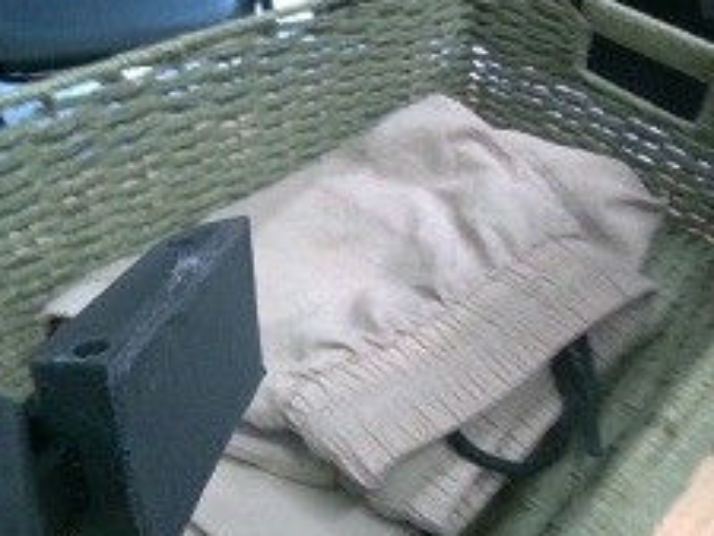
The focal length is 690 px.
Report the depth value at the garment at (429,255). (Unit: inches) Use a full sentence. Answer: The garment at (429,255) has a depth from the camera of 12.8 inches.
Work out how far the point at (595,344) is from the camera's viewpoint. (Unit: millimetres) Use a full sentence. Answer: In this image, the depth of the point at (595,344) is roughly 324 millimetres.
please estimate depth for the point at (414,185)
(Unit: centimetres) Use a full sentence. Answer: The estimated depth of the point at (414,185) from the camera is 37.8 centimetres.
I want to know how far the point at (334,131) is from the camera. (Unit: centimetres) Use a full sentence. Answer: The camera sees the point at (334,131) at a depth of 40.3 centimetres.
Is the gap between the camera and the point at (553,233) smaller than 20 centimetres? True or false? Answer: false
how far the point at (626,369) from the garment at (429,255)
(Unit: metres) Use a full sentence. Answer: The vector from the point at (626,369) to the garment at (429,255) has a length of 0.112 metres.
